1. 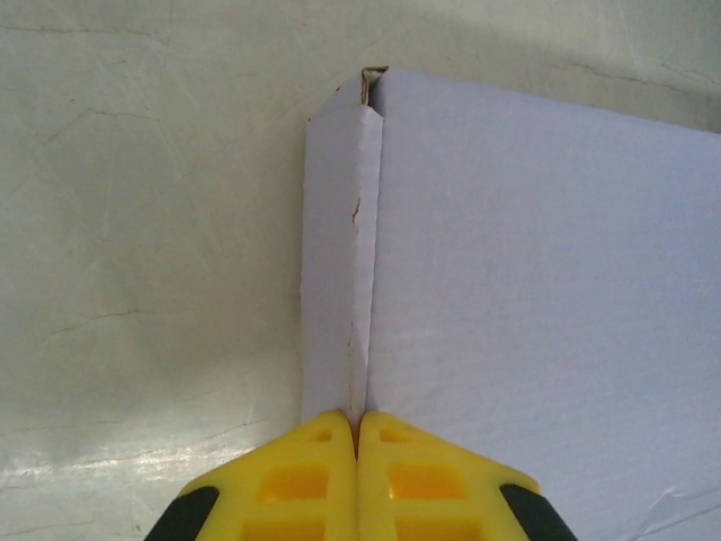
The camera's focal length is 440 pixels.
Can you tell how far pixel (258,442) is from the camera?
Roughly 4.5 in
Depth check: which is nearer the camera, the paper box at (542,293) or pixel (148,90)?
Pixel (148,90)
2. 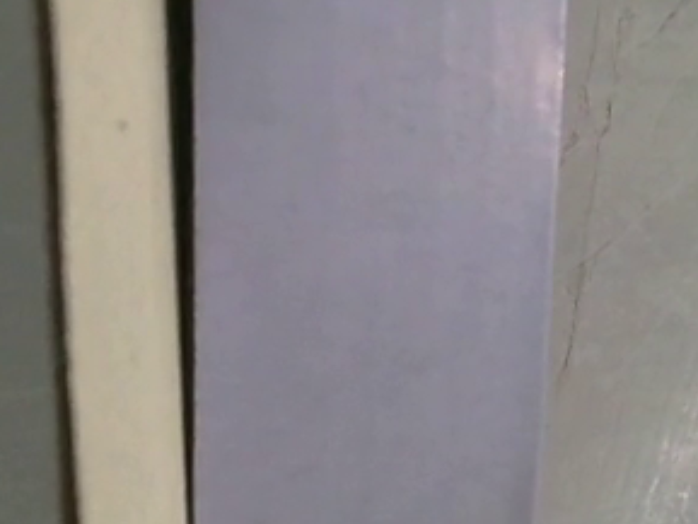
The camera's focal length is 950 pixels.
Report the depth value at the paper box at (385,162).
Roughly 2.4 in
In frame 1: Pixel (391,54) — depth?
Roughly 4.4 in
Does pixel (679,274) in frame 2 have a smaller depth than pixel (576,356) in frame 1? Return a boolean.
False
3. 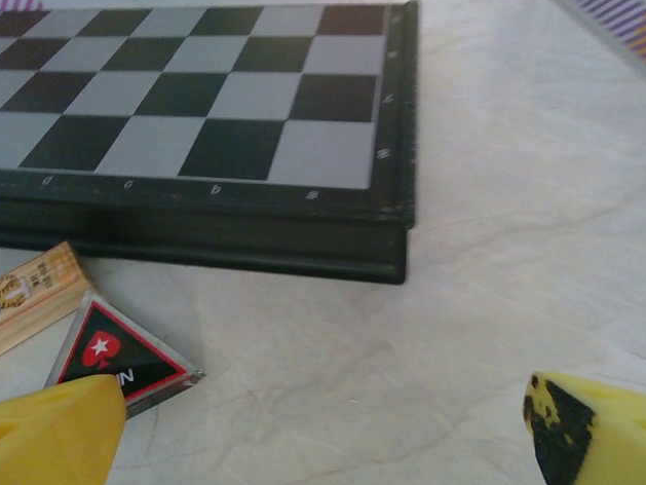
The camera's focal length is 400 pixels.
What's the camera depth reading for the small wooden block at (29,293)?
Roughly 6.7 in
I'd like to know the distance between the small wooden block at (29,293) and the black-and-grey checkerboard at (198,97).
Roughly 4.7 in
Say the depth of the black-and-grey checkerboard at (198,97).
Roughly 8.0 in
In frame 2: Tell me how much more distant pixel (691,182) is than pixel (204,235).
Roughly 5.5 in
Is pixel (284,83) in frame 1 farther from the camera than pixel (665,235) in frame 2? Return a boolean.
False
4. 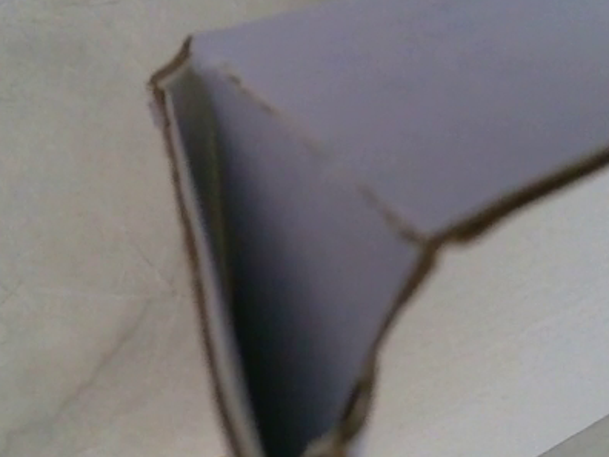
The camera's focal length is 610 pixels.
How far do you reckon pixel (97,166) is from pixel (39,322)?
Roughly 2.2 in
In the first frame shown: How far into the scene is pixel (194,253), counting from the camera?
Roughly 3.9 in
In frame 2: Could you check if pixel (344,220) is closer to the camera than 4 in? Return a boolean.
True
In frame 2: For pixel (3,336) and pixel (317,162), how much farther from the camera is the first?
Roughly 5.4 in
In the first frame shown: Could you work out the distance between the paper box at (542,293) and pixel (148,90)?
Roughly 3.9 in
